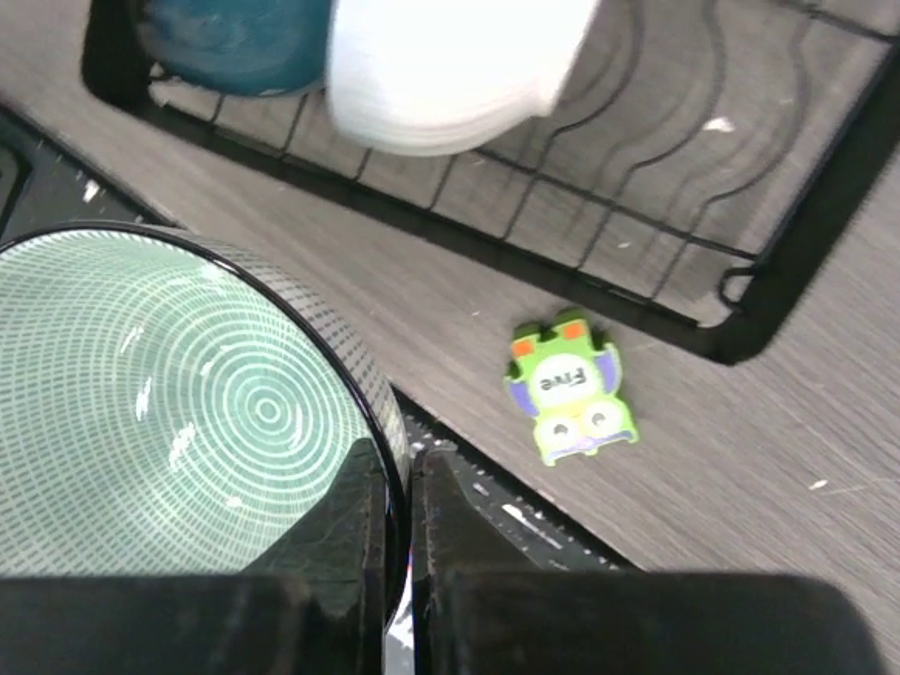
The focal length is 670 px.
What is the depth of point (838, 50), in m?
0.27
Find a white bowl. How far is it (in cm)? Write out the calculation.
Position in the image: (450, 68)
Edges: (329, 78), (566, 78)
Span in the image = 566 − 329 = 237 px
Real span ≈ 7.4 cm
Depth = focal length × real span ÷ span in the image = 670 × 7.4 ÷ 237 = 20.9 cm
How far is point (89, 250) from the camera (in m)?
0.13
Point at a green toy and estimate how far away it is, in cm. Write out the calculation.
Position in the image: (563, 375)
Edges: (549, 329), (590, 454)
Span in the image = √((590 − 549)² + (454 − 329)²) = 132 px
Real span ≈ 6.6 cm
Depth = focal length × real span ÷ span in the image = 670 × 6.6 ÷ 132 = 33.5 cm
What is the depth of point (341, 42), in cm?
19.1
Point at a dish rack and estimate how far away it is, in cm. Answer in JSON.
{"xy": [663, 202], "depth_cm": 30.2}
